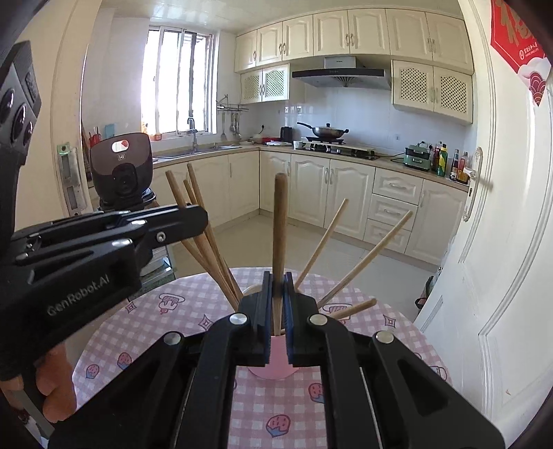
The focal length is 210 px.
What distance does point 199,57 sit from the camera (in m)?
1.804

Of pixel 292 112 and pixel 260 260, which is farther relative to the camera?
pixel 292 112

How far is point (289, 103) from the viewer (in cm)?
212.4

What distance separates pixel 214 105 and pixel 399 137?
2.039m

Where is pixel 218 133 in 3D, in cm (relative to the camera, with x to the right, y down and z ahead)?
(-67.7, -108.0, 230.0)

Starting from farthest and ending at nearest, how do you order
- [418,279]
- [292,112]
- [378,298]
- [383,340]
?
[292,112] > [418,279] > [378,298] > [383,340]

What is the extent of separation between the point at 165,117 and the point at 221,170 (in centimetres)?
90.3

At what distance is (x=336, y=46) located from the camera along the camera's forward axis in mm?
1361

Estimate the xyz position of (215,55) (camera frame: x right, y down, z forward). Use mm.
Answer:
(-716, -2005, 1862)

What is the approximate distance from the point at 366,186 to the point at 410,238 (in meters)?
0.572

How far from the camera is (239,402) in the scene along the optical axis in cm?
18.5

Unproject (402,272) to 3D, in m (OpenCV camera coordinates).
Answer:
(1.000, 0.376, 1.445)

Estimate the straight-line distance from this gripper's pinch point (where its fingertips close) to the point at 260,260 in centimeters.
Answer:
153.4

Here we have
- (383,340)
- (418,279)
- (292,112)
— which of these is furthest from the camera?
(292,112)

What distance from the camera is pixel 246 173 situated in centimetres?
208.7

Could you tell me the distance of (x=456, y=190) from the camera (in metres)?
1.127

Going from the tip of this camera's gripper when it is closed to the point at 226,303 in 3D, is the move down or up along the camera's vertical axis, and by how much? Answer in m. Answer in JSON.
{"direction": "down", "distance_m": 0.099}

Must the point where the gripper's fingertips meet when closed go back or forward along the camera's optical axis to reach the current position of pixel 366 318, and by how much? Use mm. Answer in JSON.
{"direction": "forward", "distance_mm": 177}

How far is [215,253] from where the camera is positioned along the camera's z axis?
0.182 meters

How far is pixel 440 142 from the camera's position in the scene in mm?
1408

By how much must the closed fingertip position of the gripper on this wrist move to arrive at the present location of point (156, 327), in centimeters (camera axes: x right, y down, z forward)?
(-19.3, 12.9, 14.5)

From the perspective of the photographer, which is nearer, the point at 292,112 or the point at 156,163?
the point at 156,163

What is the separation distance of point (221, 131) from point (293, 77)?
1087mm

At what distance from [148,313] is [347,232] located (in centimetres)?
179.5

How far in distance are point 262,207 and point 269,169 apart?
45.1cm

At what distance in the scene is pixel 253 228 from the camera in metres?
2.132

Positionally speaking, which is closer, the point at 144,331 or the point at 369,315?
the point at 144,331
